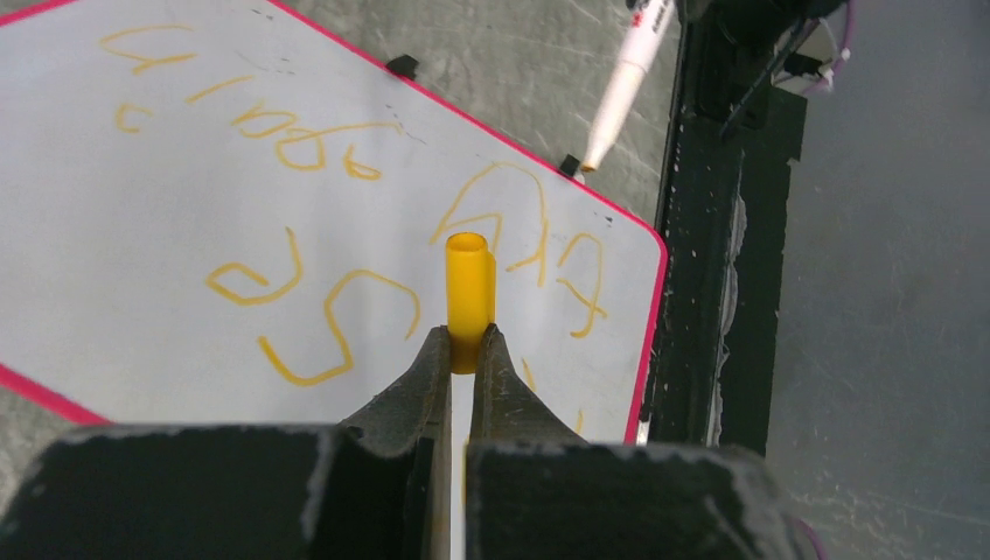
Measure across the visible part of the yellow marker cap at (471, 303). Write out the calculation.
Physical size: about 1.3 cm
Edge pixels: (447, 303), (495, 303)
Apparent size = 495 - 447 = 48 px
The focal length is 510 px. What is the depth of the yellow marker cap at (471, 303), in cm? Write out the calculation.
Distance = focal length * physical size / apparent size = 510 * 1.3 / 48 = 13.8 cm
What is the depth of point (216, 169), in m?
0.274
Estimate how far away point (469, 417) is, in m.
0.086
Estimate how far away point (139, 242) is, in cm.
23.6
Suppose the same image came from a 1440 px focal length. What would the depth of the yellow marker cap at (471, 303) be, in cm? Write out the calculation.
Distance = focal length * physical size / apparent size = 1440 * 1.3 / 48 = 39.0 cm
